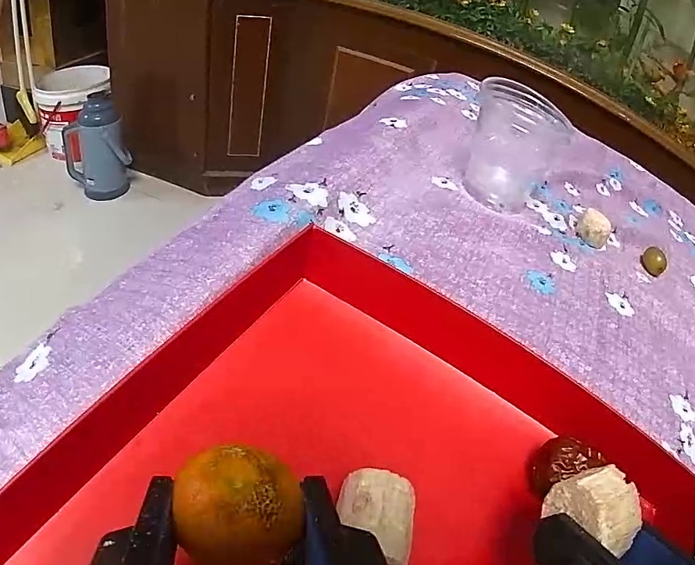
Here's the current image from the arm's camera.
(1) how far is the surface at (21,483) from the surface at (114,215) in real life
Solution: approximately 150.1 centimetres
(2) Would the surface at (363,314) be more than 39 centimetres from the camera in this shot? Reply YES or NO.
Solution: NO
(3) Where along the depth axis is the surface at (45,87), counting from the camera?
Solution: approximately 147.7 centimetres
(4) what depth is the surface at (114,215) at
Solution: approximately 142.9 centimetres
